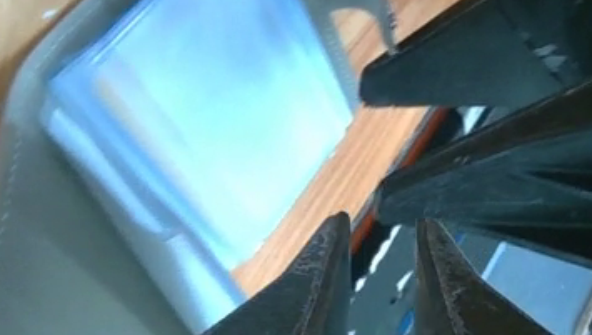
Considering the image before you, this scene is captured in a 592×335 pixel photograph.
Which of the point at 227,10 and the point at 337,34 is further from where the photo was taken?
the point at 337,34

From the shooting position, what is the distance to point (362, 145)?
291 mm

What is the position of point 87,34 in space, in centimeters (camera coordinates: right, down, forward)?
(-4.9, -3.2, 17.7)

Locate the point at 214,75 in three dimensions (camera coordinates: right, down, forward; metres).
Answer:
(-0.022, -0.025, 0.202)

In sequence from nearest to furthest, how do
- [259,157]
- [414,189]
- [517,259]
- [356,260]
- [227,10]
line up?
[414,189]
[227,10]
[259,157]
[356,260]
[517,259]

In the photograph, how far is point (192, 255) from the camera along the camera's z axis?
22.0cm

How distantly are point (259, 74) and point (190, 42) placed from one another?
0.03 meters

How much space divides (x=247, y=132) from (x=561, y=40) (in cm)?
9.6

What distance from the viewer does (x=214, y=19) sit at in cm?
19.5

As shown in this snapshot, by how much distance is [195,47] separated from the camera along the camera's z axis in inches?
7.62

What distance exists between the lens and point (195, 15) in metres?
0.19

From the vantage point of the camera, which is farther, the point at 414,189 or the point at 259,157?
the point at 259,157

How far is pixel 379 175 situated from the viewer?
30.8 centimetres

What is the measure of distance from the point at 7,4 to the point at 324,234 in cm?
9.0

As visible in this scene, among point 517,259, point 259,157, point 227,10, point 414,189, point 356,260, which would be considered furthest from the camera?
point 517,259

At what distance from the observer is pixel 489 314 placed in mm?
92

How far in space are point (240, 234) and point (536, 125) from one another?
4.22 inches

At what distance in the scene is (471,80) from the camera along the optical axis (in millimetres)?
208

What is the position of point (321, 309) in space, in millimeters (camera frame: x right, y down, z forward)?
(4, 19, 96)

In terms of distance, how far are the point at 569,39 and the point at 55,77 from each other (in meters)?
0.14

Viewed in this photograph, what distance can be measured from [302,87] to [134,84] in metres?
0.06

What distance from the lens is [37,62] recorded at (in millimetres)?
172

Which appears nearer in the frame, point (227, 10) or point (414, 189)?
point (414, 189)
